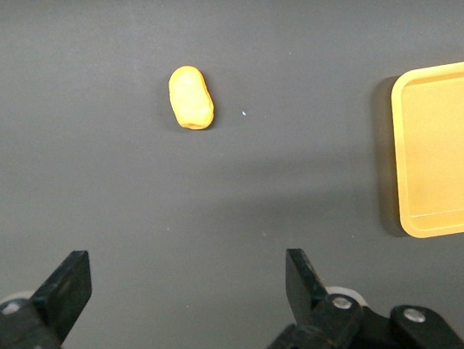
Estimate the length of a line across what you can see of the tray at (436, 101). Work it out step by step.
True size ≈ 26.2 cm
Opposite edges: (437, 67), (437, 235)
Apparent size = 235 − 67 = 168 px
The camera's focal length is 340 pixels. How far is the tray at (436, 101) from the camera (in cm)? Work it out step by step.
Depth = focal length × true size / apparent size = 340 × 26.2 / 168 = 53.0 cm
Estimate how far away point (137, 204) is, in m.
0.543
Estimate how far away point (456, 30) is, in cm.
50.1
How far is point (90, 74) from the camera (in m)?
0.512
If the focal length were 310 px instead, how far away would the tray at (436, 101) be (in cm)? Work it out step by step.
Depth = focal length × true size / apparent size = 310 × 26.2 / 168 = 48.3 cm
